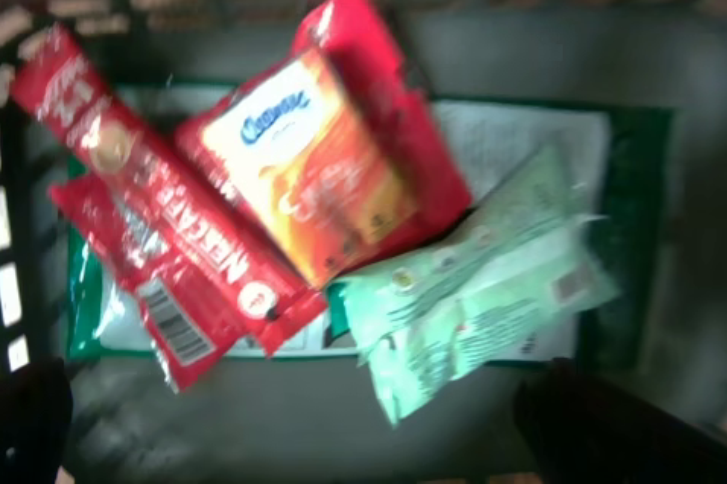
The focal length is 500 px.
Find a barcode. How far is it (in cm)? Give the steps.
Position in the image: (189, 344)
Opposite edges: (142, 285), (200, 357)
Size in the image = √((200 − 142)² + (357 − 285)²) = 92 px
Physical size ≈ 4.2 cm
Depth = focal length × physical size / size in the image = 500 × 4.2 / 92 = 22.8 cm
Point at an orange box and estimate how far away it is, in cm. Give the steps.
Position in the image: (311, 171)
Opposite edges: (255, 88), (370, 244)
Size in the image = √((370 − 255)² + (244 − 88)²) = 194 px
Physical size ≈ 7.1 cm
Depth = focal length × physical size / size in the image = 500 × 7.1 / 194 = 18.3 cm
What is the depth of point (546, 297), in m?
0.22
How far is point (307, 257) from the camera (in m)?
0.18
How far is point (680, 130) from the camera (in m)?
0.25
